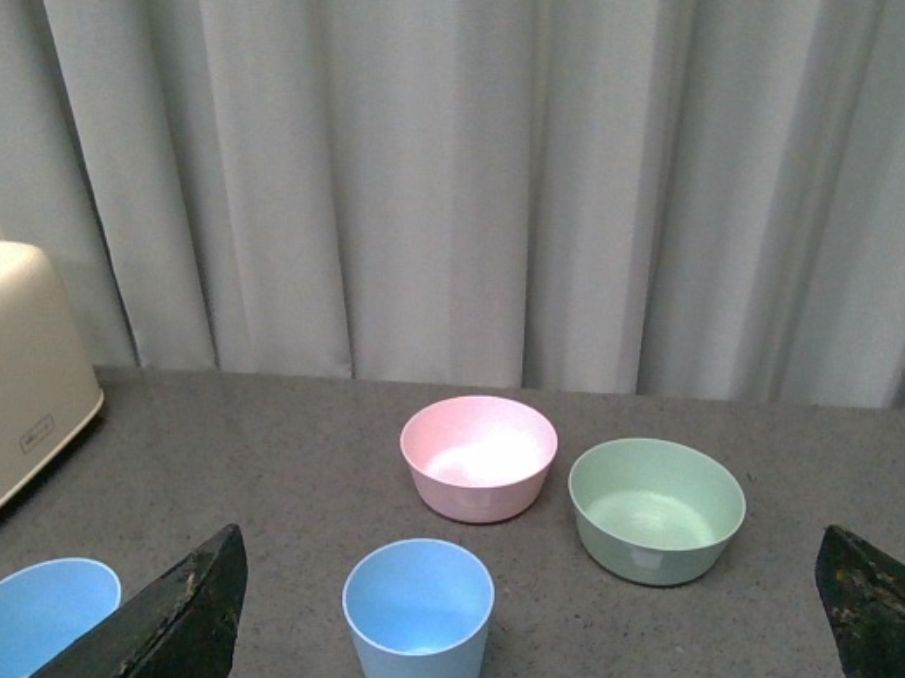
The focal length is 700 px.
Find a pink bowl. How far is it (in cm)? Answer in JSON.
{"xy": [477, 453], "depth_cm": 58.6}
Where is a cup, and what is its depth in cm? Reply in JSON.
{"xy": [418, 598], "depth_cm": 40.1}
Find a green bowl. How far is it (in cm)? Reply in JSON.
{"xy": [659, 505], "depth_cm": 52.8}
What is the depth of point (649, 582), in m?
0.458
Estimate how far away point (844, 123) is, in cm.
58.3
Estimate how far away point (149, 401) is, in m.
0.668
